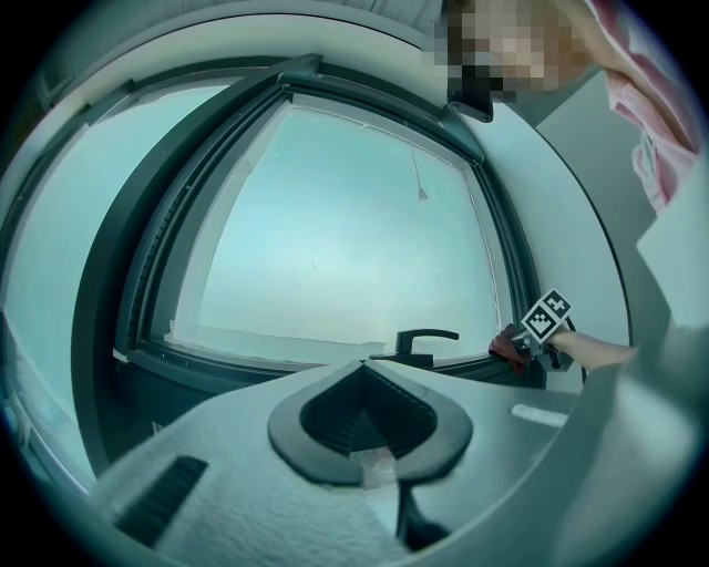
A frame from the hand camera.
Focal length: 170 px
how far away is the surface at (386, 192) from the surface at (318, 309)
about 33 cm

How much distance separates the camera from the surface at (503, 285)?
about 43 cm

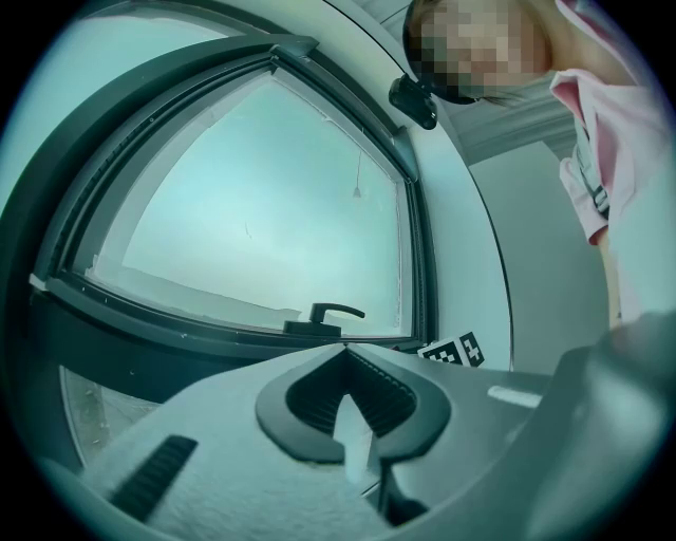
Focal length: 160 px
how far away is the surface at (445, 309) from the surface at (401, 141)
about 112 cm

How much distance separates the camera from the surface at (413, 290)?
about 56 cm

